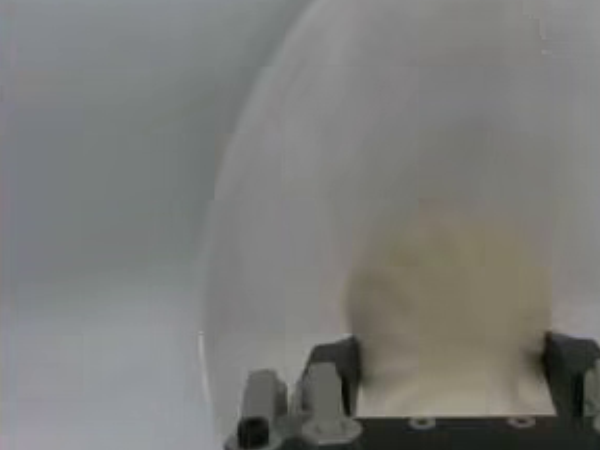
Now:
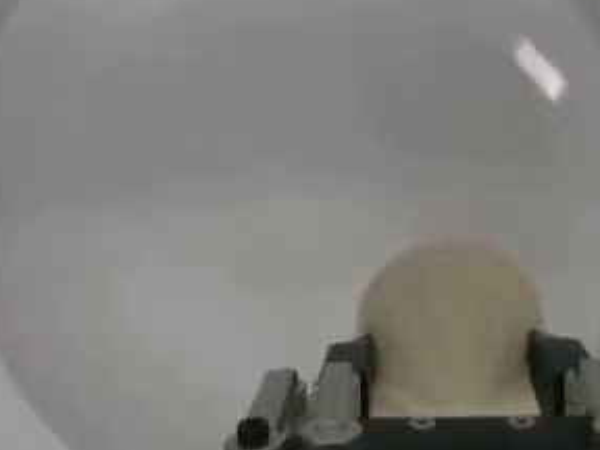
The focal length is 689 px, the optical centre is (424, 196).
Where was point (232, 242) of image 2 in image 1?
hidden
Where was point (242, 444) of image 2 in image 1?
on the gripper
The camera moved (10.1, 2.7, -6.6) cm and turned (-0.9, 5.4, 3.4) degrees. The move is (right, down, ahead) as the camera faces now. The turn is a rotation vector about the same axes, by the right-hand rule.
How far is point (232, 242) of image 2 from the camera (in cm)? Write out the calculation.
Same point in image 1: hidden, so can't triangulate
Depth ≈ 33.0 cm
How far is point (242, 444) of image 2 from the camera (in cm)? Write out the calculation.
Same point in image 1: it moves with the camera, so can't triangulate
Depth ≈ 14.7 cm
